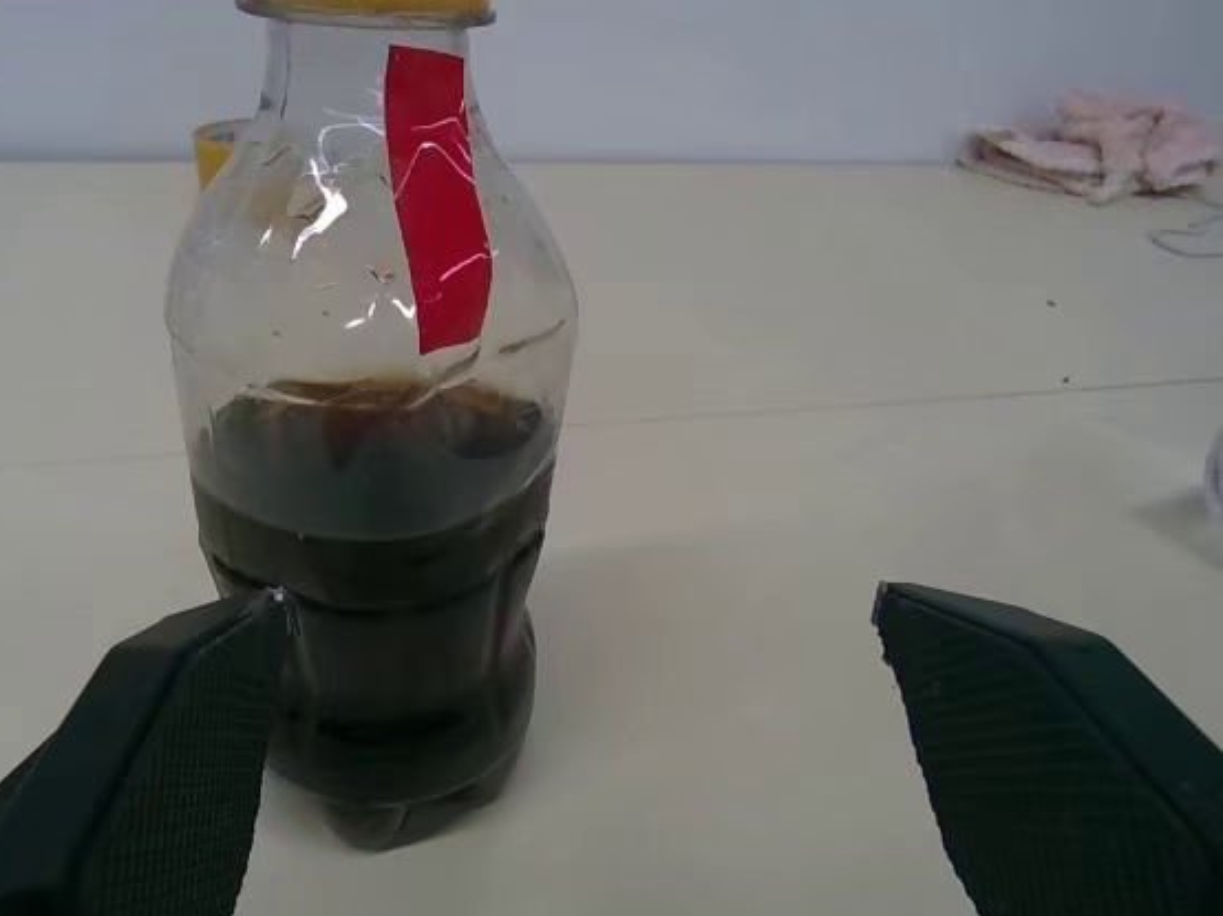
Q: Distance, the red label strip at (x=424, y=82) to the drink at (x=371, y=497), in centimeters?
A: about 5.9 centimeters
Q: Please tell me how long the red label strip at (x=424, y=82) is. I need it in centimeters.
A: about 3.9 centimeters
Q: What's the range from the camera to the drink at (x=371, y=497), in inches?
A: about 5.2 inches
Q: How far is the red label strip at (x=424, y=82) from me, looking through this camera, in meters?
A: about 0.118 meters
